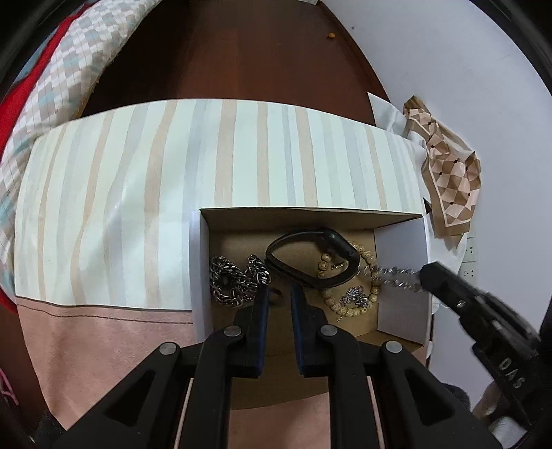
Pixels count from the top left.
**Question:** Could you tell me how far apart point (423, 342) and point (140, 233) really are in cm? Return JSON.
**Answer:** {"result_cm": 26.4}

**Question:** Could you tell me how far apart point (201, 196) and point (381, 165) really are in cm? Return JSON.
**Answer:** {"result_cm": 21.3}

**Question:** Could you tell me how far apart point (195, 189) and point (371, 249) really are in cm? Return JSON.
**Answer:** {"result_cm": 18.4}

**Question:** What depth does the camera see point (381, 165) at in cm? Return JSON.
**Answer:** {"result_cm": 23.5}

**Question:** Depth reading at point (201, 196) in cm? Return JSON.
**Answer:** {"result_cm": 17.3}

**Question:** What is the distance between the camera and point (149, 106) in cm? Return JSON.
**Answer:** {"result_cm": 16.8}

